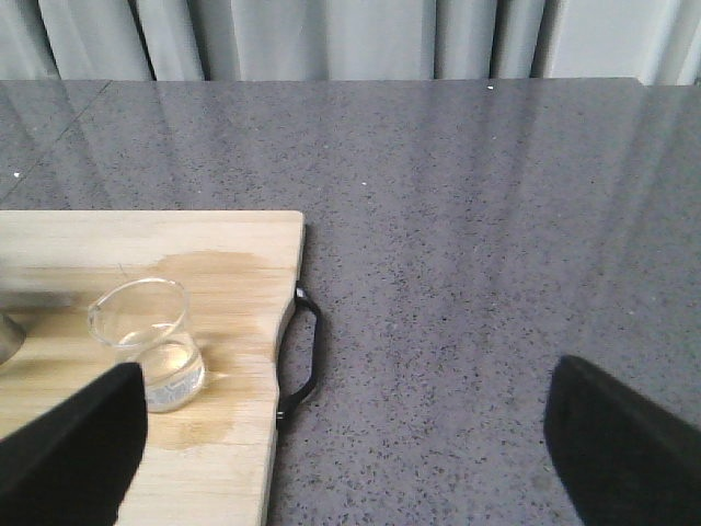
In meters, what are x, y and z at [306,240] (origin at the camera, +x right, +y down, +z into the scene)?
(-0.040, -0.009, 0.443)

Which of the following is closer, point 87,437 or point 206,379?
point 87,437

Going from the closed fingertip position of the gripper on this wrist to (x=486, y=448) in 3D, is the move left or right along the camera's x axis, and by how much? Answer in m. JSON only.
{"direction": "right", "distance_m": 0.072}

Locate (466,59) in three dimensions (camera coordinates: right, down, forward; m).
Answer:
(0.140, -0.241, 0.678)

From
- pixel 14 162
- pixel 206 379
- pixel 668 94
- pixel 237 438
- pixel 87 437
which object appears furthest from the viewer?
pixel 668 94

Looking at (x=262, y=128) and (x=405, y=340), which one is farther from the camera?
(x=262, y=128)

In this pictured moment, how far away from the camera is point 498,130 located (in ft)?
1.92

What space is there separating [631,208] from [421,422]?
290 mm

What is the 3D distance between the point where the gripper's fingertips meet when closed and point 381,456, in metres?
0.19

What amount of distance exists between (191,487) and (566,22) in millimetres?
640

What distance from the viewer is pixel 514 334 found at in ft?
1.18

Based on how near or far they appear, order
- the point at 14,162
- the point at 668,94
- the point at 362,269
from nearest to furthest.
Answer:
the point at 362,269 < the point at 14,162 < the point at 668,94

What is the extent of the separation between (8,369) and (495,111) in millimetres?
530

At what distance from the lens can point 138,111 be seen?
63.0 centimetres

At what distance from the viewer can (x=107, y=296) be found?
0.28m

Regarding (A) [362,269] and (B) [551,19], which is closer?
(A) [362,269]

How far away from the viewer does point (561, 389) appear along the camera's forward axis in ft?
0.36

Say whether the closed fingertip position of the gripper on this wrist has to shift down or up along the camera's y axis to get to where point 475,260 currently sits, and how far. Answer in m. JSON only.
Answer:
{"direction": "up", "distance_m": 0.025}

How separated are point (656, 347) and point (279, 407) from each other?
243 millimetres

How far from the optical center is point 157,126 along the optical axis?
600 millimetres

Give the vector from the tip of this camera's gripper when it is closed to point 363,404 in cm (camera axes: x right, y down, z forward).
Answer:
(0.4, 5.9, 20.2)

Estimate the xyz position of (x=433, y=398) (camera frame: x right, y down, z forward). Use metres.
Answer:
(0.047, 0.088, 0.323)

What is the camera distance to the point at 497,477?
28.4cm

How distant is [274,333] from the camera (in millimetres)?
340

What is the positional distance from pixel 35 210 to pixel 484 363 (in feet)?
1.33

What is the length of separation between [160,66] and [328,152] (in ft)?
0.97

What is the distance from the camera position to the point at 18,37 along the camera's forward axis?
66.7cm
